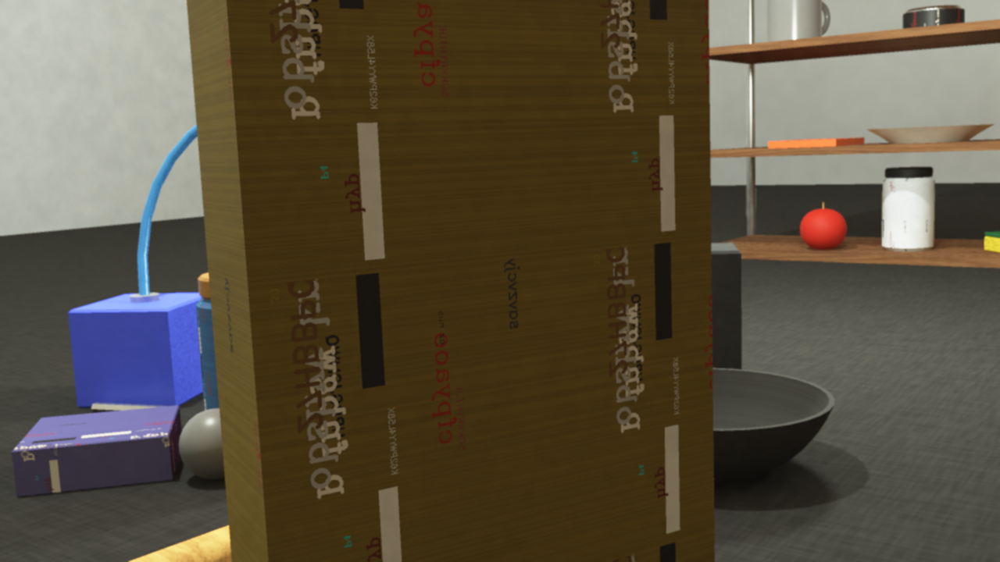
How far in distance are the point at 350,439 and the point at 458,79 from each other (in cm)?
12.8

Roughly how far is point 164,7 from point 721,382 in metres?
2.985

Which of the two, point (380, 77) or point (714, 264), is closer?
point (380, 77)

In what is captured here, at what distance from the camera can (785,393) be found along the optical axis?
2.032ft

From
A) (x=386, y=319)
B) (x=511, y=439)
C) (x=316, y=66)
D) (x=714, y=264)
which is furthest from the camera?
(x=714, y=264)

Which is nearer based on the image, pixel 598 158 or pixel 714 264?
pixel 598 158

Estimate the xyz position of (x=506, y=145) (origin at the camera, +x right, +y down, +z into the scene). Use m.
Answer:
(0.002, -0.048, 0.349)

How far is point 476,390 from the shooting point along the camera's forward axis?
1.156 ft

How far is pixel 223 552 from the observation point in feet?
1.444

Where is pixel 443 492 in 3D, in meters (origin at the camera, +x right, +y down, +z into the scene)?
(-0.020, 0.075, 0.350)

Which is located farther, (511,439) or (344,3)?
(511,439)

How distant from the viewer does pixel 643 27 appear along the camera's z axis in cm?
37.3

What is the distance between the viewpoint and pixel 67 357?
1001 mm

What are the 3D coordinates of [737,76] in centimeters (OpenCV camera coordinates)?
(96.1, -83.1, 398.3)

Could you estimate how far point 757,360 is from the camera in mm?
864

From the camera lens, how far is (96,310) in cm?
77.5

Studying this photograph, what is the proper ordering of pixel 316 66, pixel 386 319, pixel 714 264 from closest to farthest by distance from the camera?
pixel 316 66 → pixel 386 319 → pixel 714 264

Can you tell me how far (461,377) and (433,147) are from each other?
0.267ft

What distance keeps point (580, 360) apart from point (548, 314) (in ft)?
0.079

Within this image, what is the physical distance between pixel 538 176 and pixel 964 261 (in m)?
1.222

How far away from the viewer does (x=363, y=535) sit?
1.102ft

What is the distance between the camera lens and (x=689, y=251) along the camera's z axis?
0.395 m

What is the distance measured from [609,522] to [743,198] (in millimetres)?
2872
